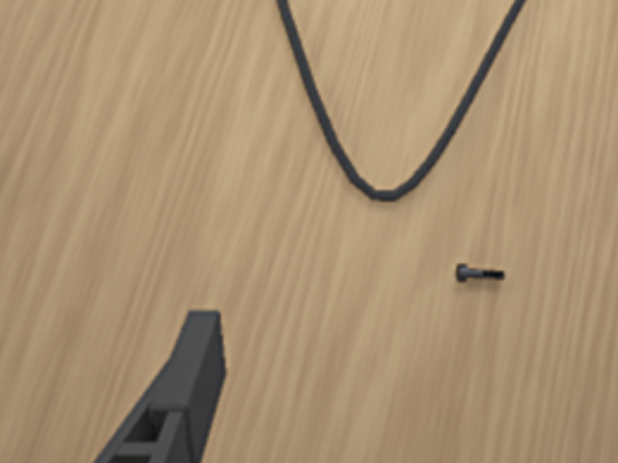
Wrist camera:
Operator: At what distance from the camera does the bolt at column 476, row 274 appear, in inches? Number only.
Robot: 13.7
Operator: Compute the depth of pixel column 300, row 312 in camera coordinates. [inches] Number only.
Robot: 13.6
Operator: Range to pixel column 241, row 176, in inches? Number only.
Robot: 13.9
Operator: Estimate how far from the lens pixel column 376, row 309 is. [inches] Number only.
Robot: 13.7
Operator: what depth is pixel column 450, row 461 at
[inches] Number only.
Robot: 13.5
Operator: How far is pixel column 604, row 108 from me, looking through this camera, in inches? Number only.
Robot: 14.7
